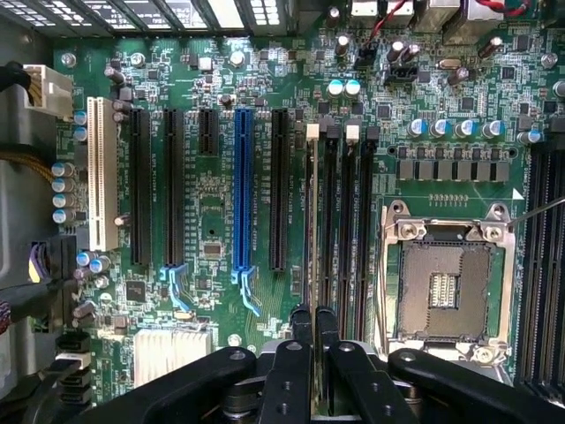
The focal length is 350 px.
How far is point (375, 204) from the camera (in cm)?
19.8
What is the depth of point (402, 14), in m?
0.18
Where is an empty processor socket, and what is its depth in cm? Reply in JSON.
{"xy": [446, 283], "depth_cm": 19.8}
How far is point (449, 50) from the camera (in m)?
0.19
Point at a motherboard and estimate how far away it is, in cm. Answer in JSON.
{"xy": [212, 221], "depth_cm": 20.5}
